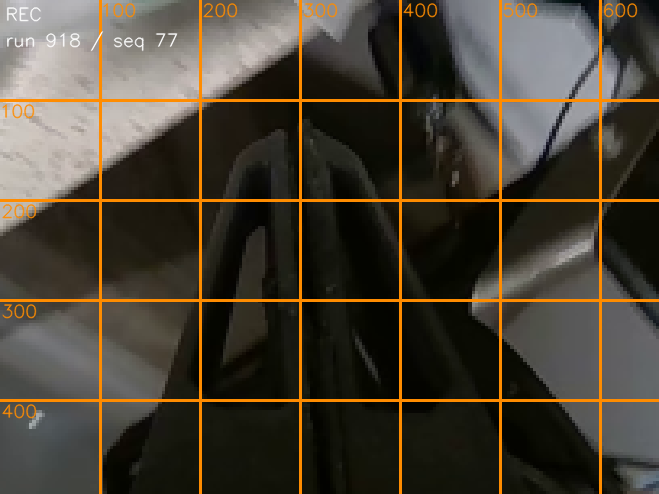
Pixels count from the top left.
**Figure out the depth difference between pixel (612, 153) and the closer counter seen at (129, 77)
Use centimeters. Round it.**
That's about 11 cm.

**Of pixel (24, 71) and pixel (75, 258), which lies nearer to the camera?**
Looks like pixel (24, 71).

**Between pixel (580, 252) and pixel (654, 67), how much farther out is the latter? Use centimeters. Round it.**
Just about 7 cm.

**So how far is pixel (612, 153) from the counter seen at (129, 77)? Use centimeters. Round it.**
Looks like 19 cm.

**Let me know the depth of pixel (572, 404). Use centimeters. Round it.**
Estimated at 35 cm.

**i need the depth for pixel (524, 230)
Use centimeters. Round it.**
About 32 cm from the camera.

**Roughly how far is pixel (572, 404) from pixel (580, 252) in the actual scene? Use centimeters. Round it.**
Estimated: 8 cm.

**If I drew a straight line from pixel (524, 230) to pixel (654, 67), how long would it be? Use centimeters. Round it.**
I get 11 cm.

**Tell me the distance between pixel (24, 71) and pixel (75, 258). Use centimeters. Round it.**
About 49 cm apart.

